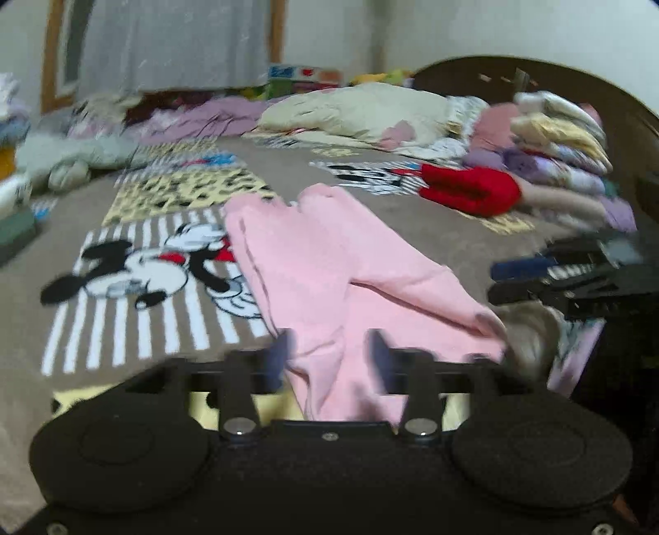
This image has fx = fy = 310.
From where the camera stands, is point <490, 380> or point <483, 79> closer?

Point <490, 380> and point <483, 79> differ in depth, and the closer of them is point <490, 380>.

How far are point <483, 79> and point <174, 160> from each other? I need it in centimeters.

Going straight from point <483, 79> to point <174, 160> covers 141.4 centimeters.

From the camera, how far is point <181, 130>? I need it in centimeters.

The distance between the camera and point <181, 130> comes out to 116.1 centimeters.

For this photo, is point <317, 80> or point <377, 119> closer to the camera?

Checking point <317, 80> against point <377, 119>, the one with less depth is point <377, 119>.

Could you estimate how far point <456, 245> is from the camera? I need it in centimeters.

The range from the camera to point <456, 245> is 40.3 centimeters.

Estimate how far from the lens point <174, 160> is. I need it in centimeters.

Point <174, 160> has a depth from the camera of 81.0 centimeters.

